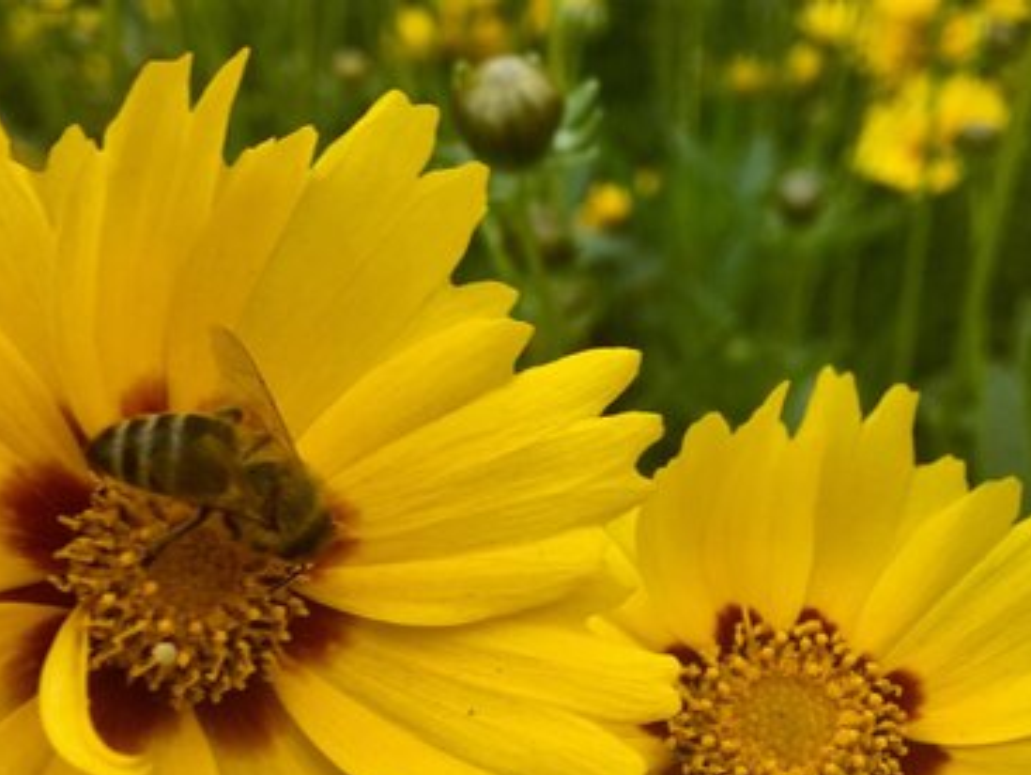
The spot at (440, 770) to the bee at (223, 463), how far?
1.9 cm
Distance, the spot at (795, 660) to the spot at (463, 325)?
3.5 cm
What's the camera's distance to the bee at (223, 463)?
15.2 cm
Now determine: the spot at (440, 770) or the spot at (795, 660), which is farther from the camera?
the spot at (795, 660)
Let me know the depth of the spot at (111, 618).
15.7 cm
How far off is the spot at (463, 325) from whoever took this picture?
15.4 cm
